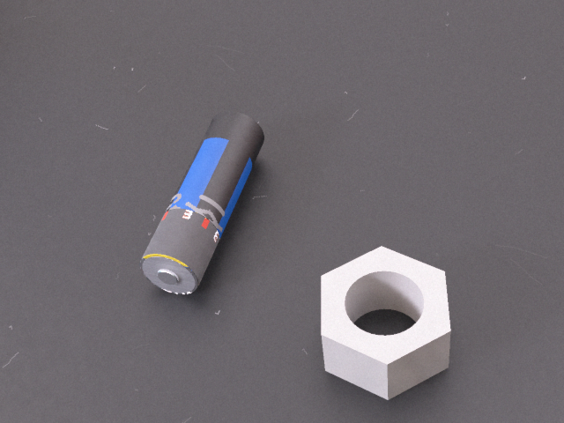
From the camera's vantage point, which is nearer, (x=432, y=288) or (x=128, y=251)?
(x=432, y=288)

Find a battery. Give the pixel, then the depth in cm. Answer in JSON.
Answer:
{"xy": [203, 204], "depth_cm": 34.3}

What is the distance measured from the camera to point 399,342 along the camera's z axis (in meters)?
0.299

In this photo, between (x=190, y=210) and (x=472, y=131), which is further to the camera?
(x=472, y=131)

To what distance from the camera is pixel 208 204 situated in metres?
0.344

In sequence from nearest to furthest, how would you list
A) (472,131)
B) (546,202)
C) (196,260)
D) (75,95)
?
(196,260), (546,202), (472,131), (75,95)

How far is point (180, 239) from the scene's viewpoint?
333 millimetres

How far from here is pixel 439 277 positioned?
12.35 inches

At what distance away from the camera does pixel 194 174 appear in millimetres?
352

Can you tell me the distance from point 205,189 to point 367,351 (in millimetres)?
86

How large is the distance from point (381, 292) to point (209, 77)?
0.136 metres

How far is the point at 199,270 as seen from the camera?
0.334 meters

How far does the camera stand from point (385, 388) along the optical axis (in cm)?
30.5

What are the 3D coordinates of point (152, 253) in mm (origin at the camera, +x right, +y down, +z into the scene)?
(-43, 14, 331)

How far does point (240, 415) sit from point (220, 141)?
0.101 m

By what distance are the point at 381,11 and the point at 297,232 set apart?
0.126 metres

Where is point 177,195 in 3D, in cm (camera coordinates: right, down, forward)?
(-3.6, -0.6, 34.9)

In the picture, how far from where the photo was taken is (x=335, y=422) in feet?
1.006
